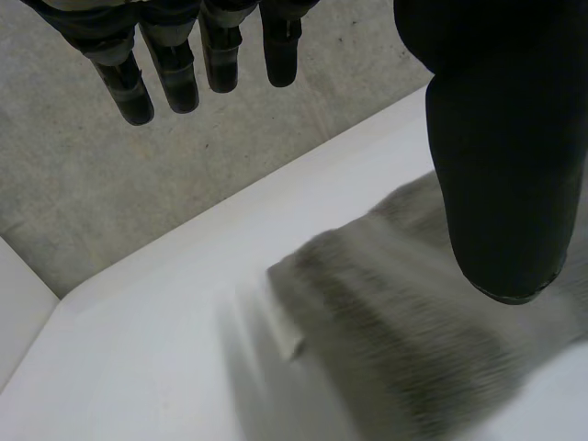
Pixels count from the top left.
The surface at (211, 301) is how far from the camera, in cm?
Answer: The depth is 36 centimetres.
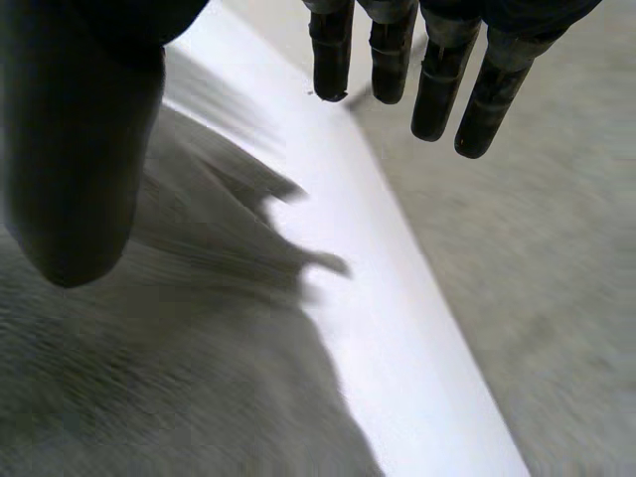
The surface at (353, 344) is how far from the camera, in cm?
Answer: The depth is 36 centimetres.
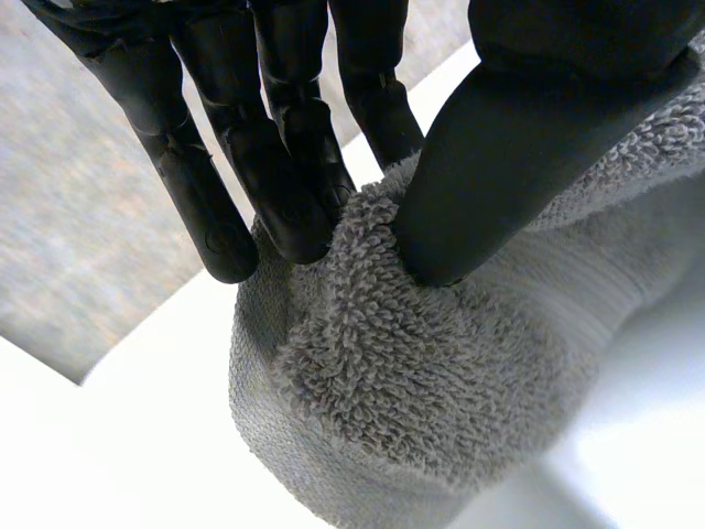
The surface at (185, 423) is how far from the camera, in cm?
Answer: The depth is 41 centimetres.
